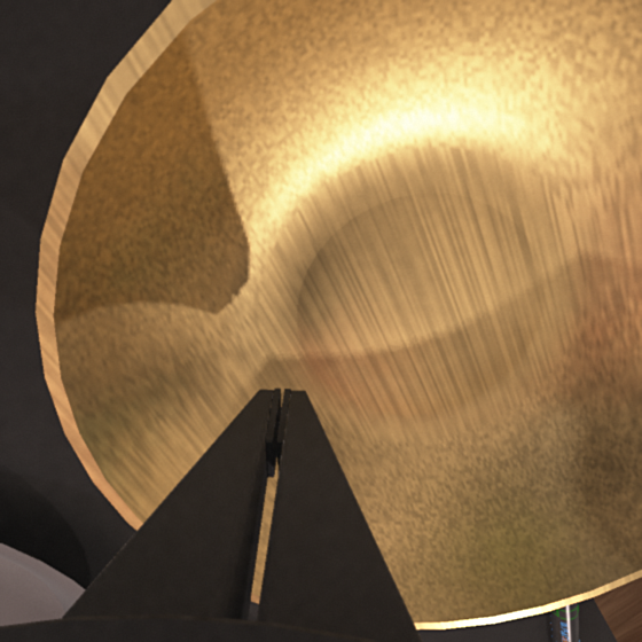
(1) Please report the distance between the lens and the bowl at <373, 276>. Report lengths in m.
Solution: approximately 0.116 metres
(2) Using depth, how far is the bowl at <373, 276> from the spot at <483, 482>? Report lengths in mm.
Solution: approximately 75 millimetres
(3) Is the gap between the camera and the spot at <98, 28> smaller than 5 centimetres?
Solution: no
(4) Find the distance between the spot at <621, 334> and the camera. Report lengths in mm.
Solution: approximately 117 millimetres
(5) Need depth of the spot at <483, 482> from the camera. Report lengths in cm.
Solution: approximately 13.7 centimetres
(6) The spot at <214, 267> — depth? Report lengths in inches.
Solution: approximately 4.1 inches
